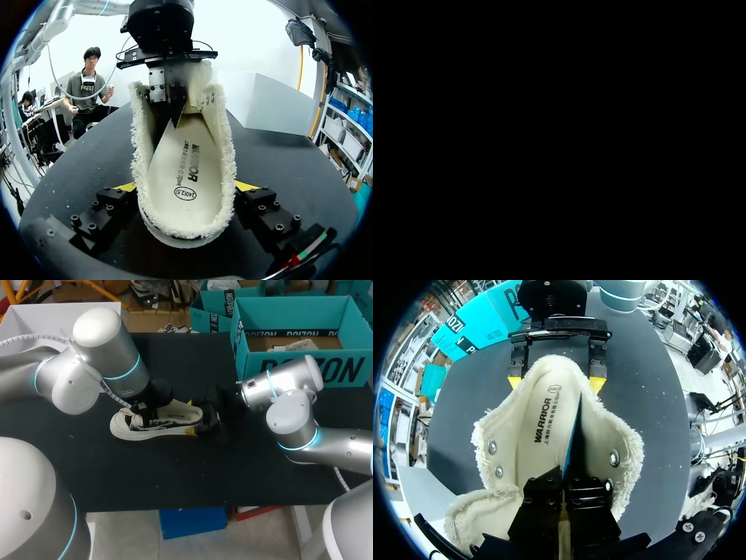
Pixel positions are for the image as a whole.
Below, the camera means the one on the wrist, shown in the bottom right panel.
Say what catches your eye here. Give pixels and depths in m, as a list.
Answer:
- insole (545, 425): 0.126 m

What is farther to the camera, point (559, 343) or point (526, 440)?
point (559, 343)

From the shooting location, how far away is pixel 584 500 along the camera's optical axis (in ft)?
0.213

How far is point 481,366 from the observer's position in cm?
21.7

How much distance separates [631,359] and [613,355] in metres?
0.036

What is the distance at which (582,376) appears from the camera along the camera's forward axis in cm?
12.4

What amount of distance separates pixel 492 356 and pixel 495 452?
25.0 cm

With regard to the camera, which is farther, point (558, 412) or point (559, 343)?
point (559, 343)

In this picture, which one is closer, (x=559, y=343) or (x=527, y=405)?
(x=527, y=405)

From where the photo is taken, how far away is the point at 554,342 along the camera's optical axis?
0.670ft

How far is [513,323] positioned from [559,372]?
239 millimetres

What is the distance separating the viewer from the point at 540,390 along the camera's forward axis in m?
0.143

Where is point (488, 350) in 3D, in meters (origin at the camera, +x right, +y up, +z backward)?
(-0.189, 0.186, -0.230)

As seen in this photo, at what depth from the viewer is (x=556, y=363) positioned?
14.2 centimetres

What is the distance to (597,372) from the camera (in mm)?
134

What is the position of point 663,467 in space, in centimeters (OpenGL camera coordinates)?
(15.4, -6.7, -13.1)

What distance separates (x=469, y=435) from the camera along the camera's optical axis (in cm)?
17.7

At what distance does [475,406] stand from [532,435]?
0.158 meters
